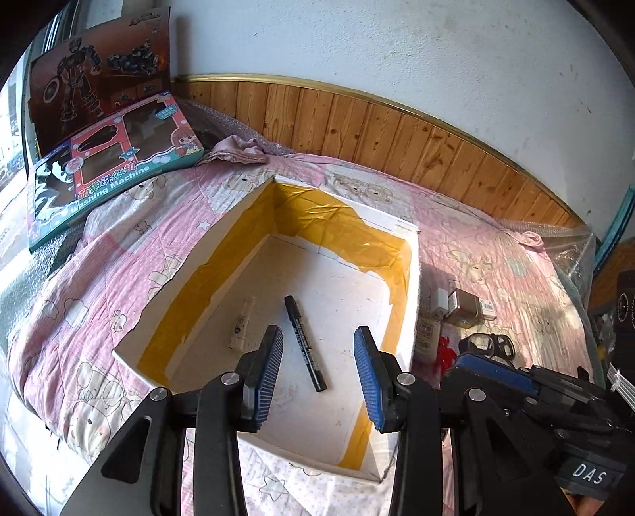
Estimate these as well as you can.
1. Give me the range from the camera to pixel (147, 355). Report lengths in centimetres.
Roughly 18.2 cm.
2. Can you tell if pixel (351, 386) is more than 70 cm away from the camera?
No.
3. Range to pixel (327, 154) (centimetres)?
Roughly 65.2 cm.
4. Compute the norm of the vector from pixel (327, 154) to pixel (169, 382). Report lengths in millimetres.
Roughly 664 mm.
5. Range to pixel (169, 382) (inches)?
Roughly 8.7 in.
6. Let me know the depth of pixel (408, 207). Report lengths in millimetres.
Roughly 590 mm.
